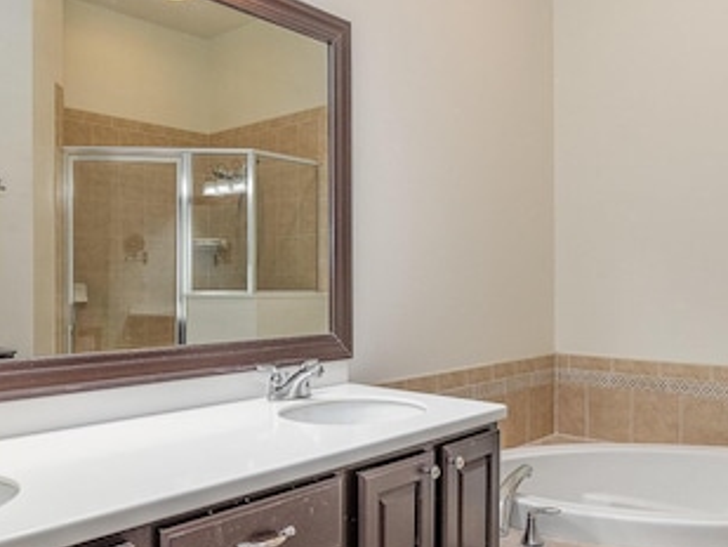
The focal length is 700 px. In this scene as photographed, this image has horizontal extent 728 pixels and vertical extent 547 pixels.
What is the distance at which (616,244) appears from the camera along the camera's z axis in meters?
3.17

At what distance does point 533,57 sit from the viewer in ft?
10.5

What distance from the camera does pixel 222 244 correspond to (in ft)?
6.22

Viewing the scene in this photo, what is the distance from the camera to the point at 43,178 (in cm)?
148

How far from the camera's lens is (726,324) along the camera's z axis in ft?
9.50

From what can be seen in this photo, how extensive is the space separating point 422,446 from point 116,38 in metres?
1.20

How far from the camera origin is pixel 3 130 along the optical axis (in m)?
1.41

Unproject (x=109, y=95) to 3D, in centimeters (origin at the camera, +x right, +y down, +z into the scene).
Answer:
(-61, -43, 164)

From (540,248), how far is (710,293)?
70 cm

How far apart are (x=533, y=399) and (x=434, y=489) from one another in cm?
164

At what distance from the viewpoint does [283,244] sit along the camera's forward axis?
6.72ft

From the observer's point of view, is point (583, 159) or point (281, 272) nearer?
point (281, 272)

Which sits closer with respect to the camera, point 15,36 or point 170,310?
point 15,36

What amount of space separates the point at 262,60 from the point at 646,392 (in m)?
2.14

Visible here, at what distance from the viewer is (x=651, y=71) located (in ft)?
10.1

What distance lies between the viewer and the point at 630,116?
10.3 ft

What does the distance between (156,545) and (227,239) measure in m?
1.04

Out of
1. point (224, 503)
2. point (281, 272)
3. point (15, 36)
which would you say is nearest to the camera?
point (224, 503)

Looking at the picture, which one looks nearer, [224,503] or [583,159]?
[224,503]

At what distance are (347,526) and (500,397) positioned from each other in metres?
1.64

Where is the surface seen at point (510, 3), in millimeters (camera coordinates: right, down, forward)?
(606, -1141, 3040)

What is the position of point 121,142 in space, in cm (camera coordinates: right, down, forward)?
(-59, -32, 165)

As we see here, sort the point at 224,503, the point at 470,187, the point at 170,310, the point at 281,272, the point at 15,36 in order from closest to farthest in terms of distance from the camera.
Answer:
the point at 224,503, the point at 15,36, the point at 170,310, the point at 281,272, the point at 470,187
